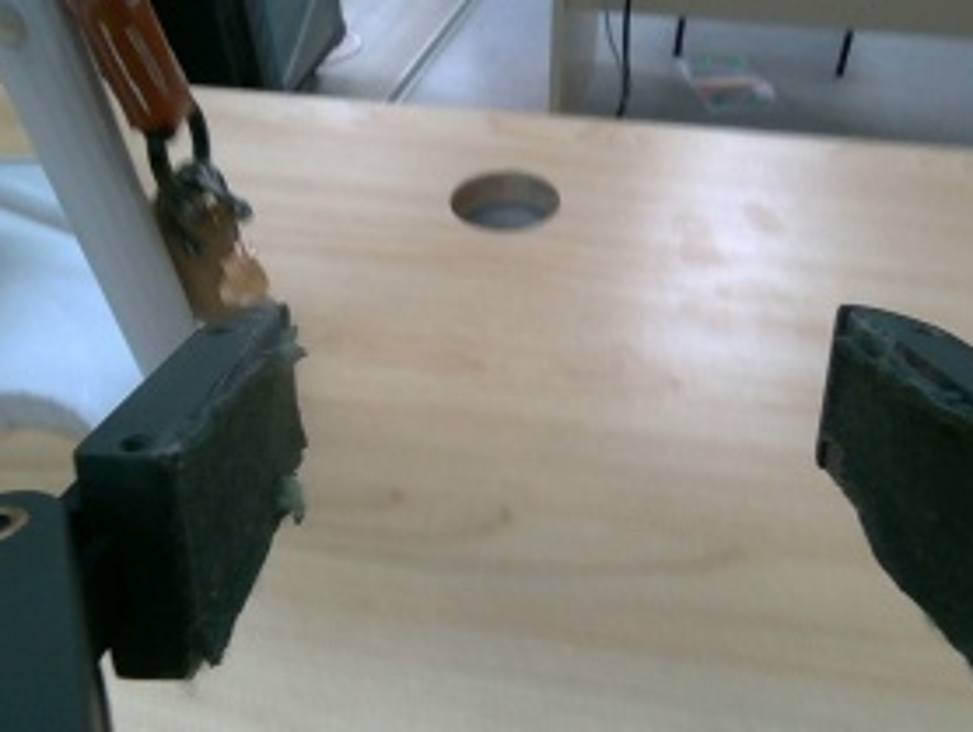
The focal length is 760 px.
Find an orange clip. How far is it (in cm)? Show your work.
Location: (141, 75)
Endpoints: (101, 63), (161, 37)
Size in pixels = sqrt((161 - 101)**2 + (63 - 37)**2) = 65 px
Physical size ~ 1.4 cm
Distance from the camera = focal length * physical size / size in pixels = 760 * 1.4 / 65 = 16.4 cm
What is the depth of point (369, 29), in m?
2.264
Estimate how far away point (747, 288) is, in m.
0.297
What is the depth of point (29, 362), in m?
0.252
